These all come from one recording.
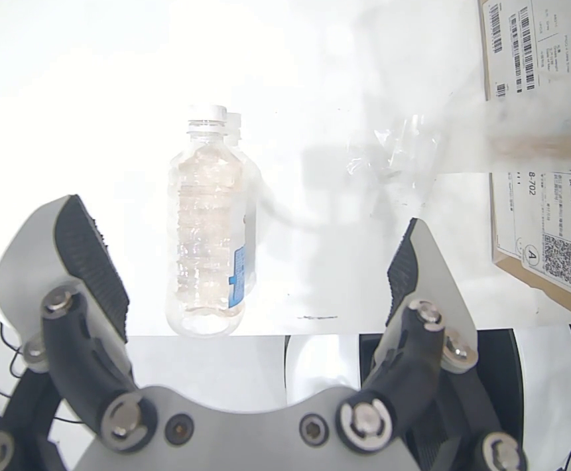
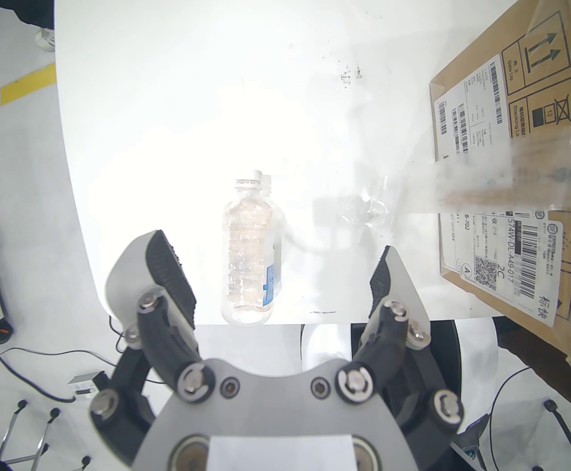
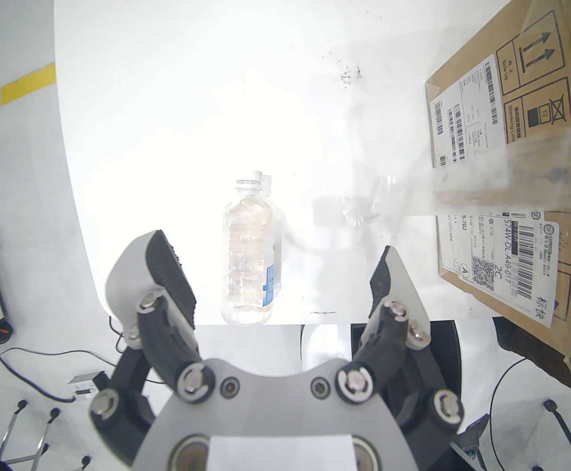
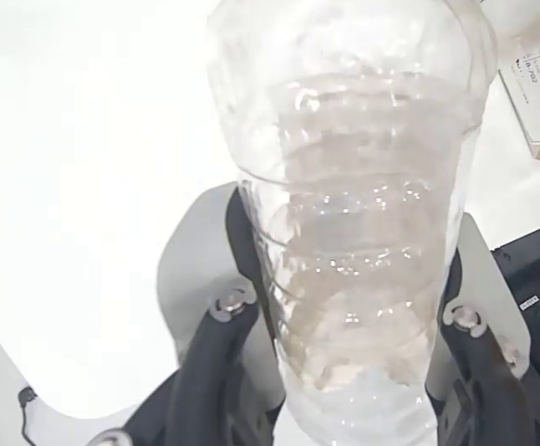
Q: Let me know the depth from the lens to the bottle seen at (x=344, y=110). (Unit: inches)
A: 3.0
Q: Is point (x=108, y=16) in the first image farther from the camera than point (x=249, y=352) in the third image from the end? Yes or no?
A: no
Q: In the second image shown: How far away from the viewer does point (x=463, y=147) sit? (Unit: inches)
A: 7.7
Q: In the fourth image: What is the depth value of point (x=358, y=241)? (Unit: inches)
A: 3.5
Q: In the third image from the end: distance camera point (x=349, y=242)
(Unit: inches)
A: 11.0
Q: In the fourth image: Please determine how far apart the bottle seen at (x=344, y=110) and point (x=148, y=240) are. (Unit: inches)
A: 12.8
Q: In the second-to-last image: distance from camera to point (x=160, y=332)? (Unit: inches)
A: 2.9
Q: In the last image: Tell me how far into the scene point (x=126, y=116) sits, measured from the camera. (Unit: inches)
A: 13.8
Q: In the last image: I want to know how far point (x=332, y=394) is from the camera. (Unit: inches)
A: 4.6
